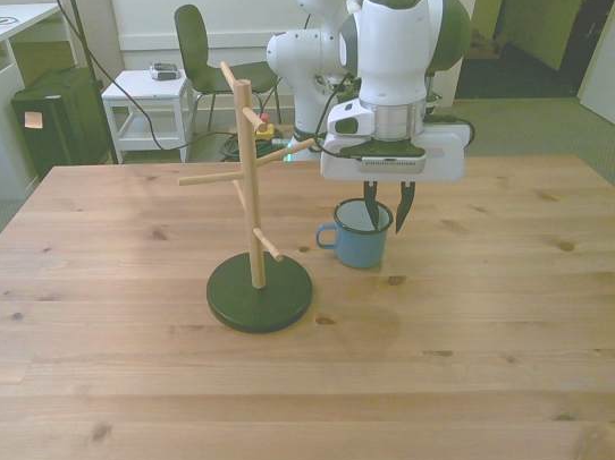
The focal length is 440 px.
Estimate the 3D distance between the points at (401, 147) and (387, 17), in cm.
18.0
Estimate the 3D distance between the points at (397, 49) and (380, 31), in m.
0.029
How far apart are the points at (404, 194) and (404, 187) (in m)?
0.012
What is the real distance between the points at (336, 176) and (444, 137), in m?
0.156
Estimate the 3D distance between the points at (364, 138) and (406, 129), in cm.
5.8
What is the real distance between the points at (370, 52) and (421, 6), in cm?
7.4
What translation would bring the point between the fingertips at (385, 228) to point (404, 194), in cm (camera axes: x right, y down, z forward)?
1.3, -5.4, -5.2
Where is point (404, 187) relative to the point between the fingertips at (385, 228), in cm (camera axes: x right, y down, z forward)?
1.1, -6.4, -5.7
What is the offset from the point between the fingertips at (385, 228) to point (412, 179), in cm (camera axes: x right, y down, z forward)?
1.7, -7.5, -7.4
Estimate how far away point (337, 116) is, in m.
0.613
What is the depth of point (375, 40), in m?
0.529
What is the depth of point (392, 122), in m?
0.568
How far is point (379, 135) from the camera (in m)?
0.584
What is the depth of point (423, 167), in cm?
61.5
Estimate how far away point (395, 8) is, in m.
0.508
